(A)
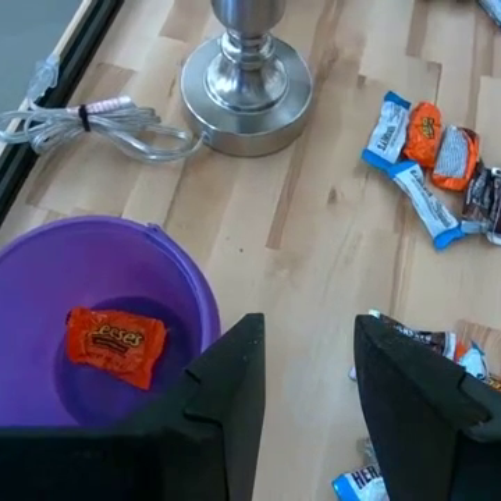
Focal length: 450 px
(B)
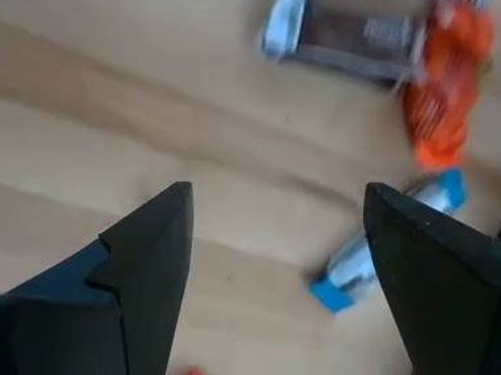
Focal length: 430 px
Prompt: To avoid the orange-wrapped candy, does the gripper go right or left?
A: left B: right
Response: A

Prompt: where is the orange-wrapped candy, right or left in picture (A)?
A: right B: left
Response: B

